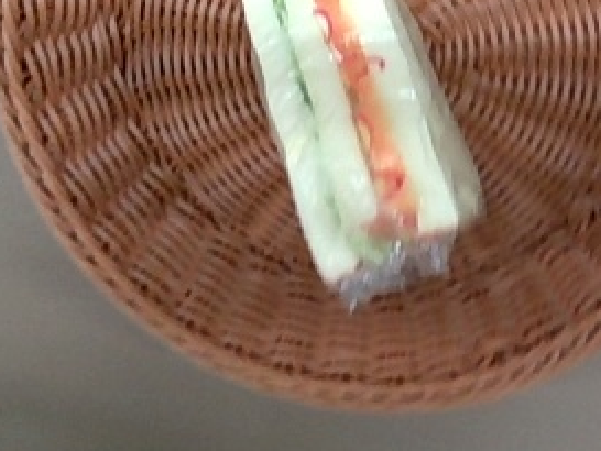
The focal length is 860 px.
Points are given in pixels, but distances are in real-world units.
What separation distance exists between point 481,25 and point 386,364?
0.488 ft

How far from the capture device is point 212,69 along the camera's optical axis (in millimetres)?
365

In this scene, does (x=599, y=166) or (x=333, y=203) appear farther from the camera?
(x=599, y=166)

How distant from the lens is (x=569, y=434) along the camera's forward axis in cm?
41.9

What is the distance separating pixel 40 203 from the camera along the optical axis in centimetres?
35.8

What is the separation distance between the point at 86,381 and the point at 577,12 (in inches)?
11.74

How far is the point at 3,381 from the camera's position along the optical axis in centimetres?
45.8

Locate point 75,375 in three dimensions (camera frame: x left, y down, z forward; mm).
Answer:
(111, 75, 450)

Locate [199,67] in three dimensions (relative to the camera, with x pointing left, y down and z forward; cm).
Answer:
(4.1, -6.7, 36.5)

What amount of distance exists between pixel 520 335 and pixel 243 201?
13.5 cm

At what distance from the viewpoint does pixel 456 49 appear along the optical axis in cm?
34.4

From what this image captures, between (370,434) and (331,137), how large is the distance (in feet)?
0.702

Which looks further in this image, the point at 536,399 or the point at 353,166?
the point at 536,399

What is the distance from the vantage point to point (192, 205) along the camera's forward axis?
39.4cm

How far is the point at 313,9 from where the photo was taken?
0.291 meters

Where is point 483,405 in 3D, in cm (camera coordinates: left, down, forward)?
(-9.1, 9.0, 42.1)

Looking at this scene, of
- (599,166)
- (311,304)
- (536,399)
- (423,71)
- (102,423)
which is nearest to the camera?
(423,71)

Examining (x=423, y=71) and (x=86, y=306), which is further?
(x=86, y=306)

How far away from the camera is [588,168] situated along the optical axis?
35.4 centimetres

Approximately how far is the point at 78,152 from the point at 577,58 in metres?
0.208

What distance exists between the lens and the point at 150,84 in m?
0.375

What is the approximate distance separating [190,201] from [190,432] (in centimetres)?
13.1

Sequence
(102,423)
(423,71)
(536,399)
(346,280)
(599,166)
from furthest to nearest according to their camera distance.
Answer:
1. (102,423)
2. (536,399)
3. (599,166)
4. (423,71)
5. (346,280)
